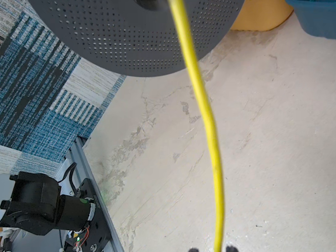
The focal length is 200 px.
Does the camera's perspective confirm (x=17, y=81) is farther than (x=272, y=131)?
Yes

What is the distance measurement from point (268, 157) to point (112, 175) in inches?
14.13

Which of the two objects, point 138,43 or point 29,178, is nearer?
point 138,43

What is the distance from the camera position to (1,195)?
37.5 centimetres

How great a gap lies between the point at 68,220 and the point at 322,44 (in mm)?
515

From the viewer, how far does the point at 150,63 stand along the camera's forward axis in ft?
0.789

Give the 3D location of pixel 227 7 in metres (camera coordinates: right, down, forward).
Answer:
(0.065, -0.117, 0.220)

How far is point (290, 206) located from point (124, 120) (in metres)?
0.447

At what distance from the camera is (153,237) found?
1.078ft

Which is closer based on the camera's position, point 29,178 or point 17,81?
point 29,178

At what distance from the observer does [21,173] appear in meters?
0.409

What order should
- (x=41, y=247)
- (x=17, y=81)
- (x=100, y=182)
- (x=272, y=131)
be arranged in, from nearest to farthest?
(x=272, y=131)
(x=100, y=182)
(x=41, y=247)
(x=17, y=81)

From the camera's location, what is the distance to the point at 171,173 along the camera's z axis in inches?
14.12

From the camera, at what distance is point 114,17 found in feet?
0.661

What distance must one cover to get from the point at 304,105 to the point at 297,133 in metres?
0.036

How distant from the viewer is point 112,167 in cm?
50.7

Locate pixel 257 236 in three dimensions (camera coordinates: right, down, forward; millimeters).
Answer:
(101, 119, 211)

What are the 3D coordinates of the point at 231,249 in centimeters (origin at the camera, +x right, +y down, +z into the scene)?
(2.8, 5.2, 8.4)

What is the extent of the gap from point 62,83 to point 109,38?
1.743ft

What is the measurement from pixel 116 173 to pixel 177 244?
240mm

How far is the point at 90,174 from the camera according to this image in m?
0.575

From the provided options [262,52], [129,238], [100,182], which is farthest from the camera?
[100,182]

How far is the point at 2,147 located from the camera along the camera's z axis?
2.231 feet
